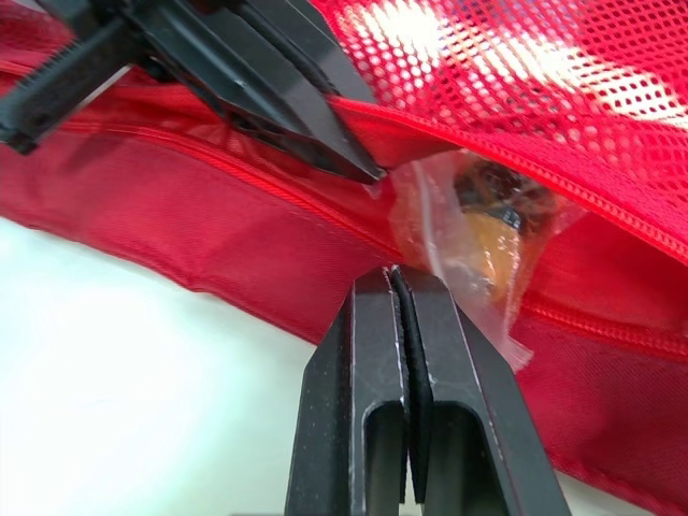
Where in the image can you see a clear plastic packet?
[483, 231]

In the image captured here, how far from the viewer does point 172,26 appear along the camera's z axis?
101 mm

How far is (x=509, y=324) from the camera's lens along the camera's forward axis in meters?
0.10

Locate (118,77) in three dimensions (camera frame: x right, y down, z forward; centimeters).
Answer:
(-6.6, -5.2, 11.8)

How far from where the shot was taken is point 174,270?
0.13m

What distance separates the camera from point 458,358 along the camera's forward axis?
63mm

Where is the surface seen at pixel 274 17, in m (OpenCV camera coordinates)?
(-0.018, -0.060, 0.103)

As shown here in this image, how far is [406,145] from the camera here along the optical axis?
0.10 m

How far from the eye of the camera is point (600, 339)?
0.10 metres

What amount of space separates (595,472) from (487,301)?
0.05 metres

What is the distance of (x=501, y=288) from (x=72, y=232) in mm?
141

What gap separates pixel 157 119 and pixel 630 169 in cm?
13.3

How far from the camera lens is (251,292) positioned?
0.13 meters

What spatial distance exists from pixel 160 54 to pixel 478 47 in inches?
3.43

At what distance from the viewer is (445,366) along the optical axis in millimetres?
61

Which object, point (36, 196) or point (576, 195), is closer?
point (576, 195)

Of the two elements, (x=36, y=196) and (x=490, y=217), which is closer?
(x=490, y=217)
